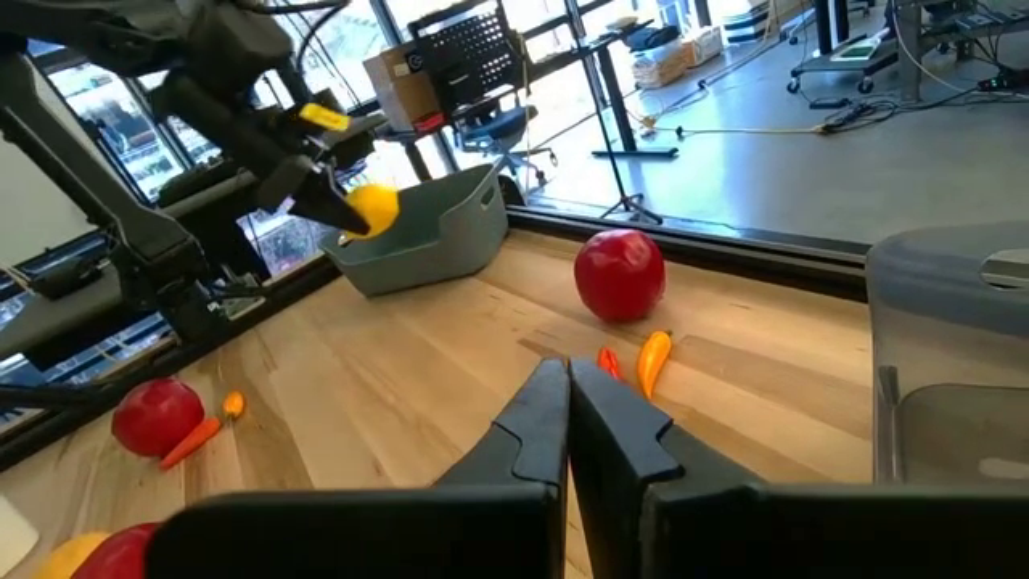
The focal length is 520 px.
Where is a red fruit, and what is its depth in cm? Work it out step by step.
Location: (619, 264)
Edges: (615, 230), (624, 321)
Span in the image = sqrt((624 - 615)**2 + (321 - 230)**2) = 91 px
True span ~ 6.6 cm
Depth = focal length * true span / span in the image = 520 * 6.6 / 91 = 37.7 cm
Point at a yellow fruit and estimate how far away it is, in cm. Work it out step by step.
Location: (373, 200)
Edges: (372, 185), (372, 237)
Span in the image = 237 - 185 = 52 px
True span ~ 5.5 cm
Depth = focal length * true span / span in the image = 520 * 5.5 / 52 = 55.0 cm
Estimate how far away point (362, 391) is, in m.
0.44
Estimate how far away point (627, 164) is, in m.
3.46
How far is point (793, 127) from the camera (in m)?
2.91
